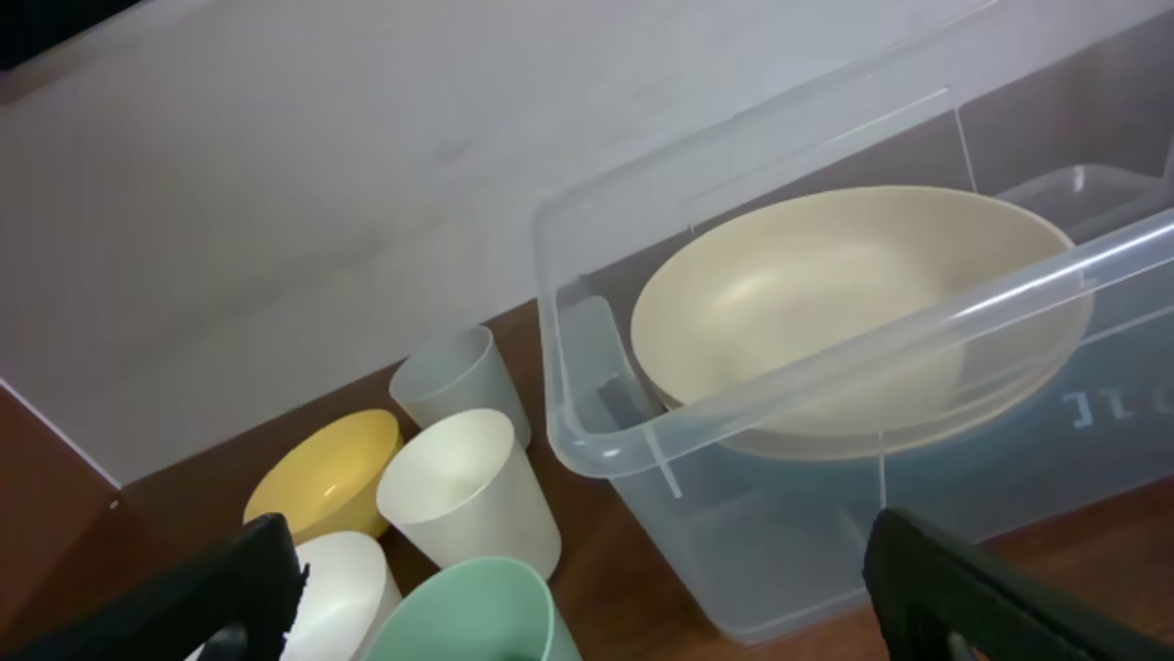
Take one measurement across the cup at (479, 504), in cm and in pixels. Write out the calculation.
Real size ≈ 6.5 cm
Edge pixels: (407, 539), (535, 479)
Apparent size = sqrt((535 - 407)^2 + (539 - 479)^2) = 141 px
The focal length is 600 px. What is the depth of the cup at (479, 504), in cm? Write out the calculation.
Distance = focal length * real size / apparent size = 600 * 6.5 / 141 = 27.7 cm
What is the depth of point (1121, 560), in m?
0.21
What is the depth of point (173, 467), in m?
0.65
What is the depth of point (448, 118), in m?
0.55
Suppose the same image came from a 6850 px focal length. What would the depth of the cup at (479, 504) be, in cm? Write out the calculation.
Distance = focal length * real size / apparent size = 6850 * 6.5 / 141 = 315.8 cm
